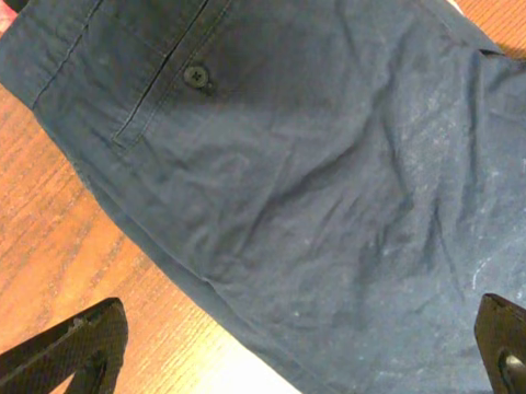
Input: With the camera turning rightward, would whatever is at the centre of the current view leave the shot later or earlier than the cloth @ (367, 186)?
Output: earlier
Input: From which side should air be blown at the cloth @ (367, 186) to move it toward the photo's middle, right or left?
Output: right
